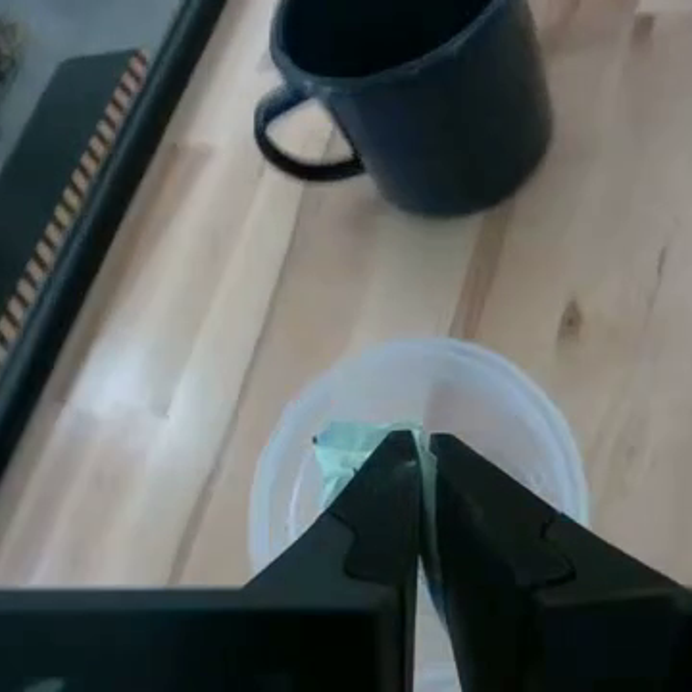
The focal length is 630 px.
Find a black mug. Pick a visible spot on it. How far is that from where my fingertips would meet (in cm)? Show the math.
Where the fingertips would meet: at (424, 460), depth ≈ 11.0 cm
Black mug: at (423, 70), depth ≈ 20.2 cm
Ahead = object depth − fingertip depth = 20.2 − 11.0 = 9.2 cm
Right of the fingertips ≈ 0.8 cm
Down from the fingertips ≈ -11.1 cm
Total distance = √(ahead² + right² + down²) = √(9.2² + 0.8² + (-11.1)²) = 14.4 cm
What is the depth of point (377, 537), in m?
0.069
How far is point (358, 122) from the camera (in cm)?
23.3
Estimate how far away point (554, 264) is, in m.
0.253
